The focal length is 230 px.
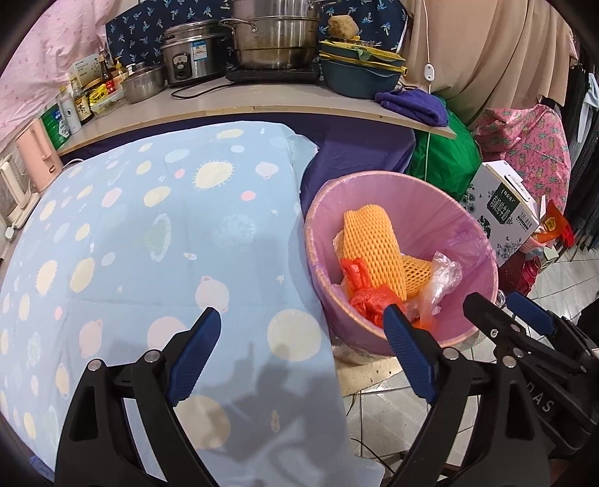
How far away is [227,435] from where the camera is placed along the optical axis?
133 millimetres

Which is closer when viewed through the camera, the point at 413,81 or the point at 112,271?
the point at 112,271

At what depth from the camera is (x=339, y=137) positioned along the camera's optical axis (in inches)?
23.03

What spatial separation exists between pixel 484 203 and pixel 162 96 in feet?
3.765

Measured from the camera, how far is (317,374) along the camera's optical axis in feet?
0.583

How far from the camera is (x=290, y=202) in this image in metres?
0.301

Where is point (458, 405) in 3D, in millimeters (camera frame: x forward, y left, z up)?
(43, -47, -48)

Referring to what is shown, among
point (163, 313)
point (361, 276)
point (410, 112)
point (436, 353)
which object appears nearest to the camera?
point (436, 353)

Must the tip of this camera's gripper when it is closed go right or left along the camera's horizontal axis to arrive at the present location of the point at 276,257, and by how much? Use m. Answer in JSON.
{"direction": "left", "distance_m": 0.026}

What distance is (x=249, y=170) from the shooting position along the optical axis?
0.332m

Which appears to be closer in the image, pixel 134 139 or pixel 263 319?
pixel 263 319

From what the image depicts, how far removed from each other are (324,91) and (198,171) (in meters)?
0.423

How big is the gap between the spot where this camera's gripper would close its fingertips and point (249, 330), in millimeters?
91

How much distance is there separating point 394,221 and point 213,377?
334mm

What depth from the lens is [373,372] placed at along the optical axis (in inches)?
14.59

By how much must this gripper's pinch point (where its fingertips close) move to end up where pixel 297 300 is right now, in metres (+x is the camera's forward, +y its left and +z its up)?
(0.088, 0.002, -0.021)

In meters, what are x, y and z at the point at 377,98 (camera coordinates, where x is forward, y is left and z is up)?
(0.477, -0.197, 0.367)

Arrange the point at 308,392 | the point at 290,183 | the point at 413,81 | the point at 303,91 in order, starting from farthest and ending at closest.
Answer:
the point at 413,81
the point at 303,91
the point at 290,183
the point at 308,392

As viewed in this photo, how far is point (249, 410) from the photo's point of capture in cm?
15.1

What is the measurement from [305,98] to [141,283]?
0.504 metres

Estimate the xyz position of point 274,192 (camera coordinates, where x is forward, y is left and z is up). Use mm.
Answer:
(309, 34, 69)

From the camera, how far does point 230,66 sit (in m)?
0.709

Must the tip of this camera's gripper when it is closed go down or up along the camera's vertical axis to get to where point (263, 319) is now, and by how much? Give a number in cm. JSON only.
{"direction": "down", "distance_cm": 3.6}

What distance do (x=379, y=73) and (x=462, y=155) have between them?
379 millimetres

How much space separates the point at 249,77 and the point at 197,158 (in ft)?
1.314

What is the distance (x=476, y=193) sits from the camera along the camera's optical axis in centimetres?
58.1

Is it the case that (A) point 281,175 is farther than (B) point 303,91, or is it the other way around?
(B) point 303,91
